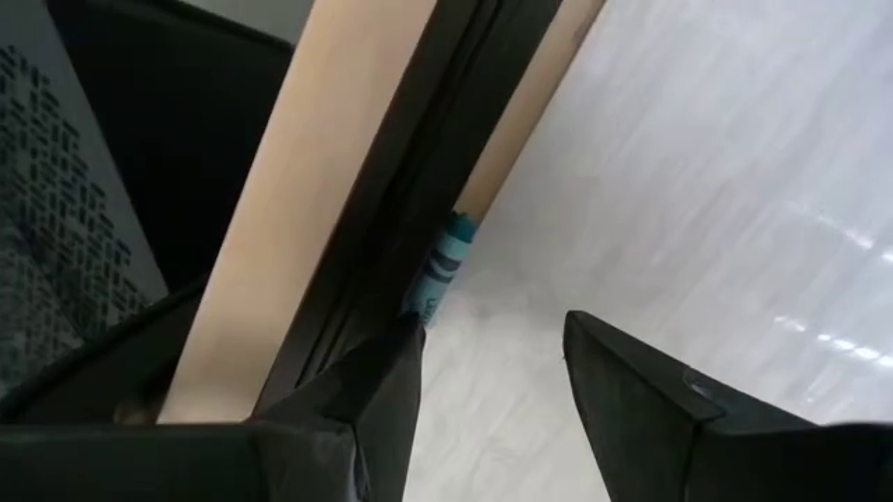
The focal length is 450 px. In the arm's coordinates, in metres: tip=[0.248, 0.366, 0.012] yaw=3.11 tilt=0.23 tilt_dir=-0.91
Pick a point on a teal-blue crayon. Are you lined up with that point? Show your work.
Teal-blue crayon: at (440, 265)
Where the gripper would land: (494, 324)
Error right in the image ≈ -0.013 m
Error up in the image ≈ 0.018 m
Image right, in the arm's axes = (cos(yaw), sin(yaw)) = (cos(3.11), sin(3.11)) = (-1.000, 0.032)
Image up, in the arm's axes = (-sin(yaw), cos(yaw)) = (-0.032, -1.000)
Move = error right * image right + error up * image up = -0.013 * (-1.000, 0.032) + 0.018 * (-0.032, -1.000) = (0.012, -0.018) m
Target = tip + move = (0.248, 0.366) + (0.012, -0.018) = (0.260, 0.348) m
Distance to move = sqrt(0.012^2 + (-0.018)^2) = 0.022 m
Lined up (within 0.02 m)? 0.022 >= 0.02, so no
